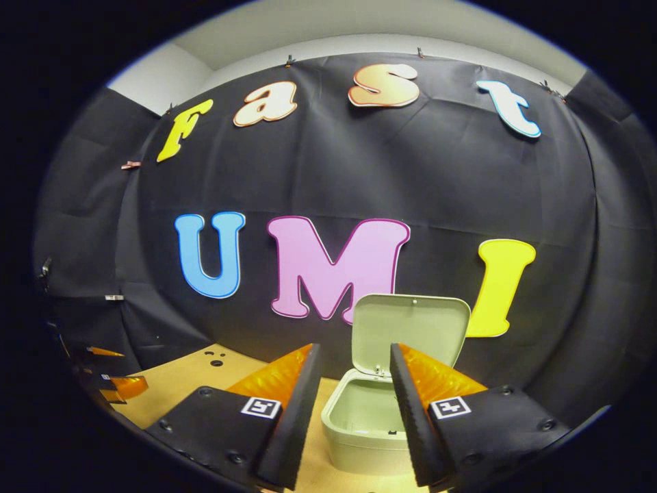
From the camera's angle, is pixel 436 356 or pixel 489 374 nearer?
pixel 436 356

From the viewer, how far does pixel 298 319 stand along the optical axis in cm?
57.5

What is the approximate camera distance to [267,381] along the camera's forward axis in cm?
8.8

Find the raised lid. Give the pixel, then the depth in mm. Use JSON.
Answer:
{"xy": [424, 318], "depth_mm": 294}

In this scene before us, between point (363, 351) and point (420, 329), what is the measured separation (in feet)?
0.36

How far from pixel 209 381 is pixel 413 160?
961mm

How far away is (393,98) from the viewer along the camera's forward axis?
0.43m

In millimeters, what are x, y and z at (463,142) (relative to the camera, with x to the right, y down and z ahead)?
(307, -285, 391)

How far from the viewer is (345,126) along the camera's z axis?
47.6 centimetres

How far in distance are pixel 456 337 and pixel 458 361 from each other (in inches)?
12.19

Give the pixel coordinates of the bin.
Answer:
(356, 438)

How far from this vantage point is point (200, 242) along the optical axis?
0.61 meters

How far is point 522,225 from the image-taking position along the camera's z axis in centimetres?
35.9

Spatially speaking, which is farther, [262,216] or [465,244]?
[262,216]

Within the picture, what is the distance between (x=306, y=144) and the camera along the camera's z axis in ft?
1.65

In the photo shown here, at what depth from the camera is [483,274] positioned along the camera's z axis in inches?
15.86

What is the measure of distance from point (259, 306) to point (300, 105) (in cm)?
67.2

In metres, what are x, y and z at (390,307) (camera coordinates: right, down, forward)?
(0.092, 0.104, 0.312)

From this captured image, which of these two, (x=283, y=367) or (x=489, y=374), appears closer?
(x=283, y=367)
